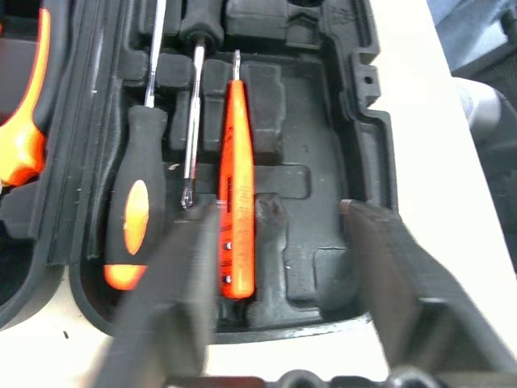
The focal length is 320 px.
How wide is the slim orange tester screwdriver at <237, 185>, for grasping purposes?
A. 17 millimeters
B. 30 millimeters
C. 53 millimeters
A
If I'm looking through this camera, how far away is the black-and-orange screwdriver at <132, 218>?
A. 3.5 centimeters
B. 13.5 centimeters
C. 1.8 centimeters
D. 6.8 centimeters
B
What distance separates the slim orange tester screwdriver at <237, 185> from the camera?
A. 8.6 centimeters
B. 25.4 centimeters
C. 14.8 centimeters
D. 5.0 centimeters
C
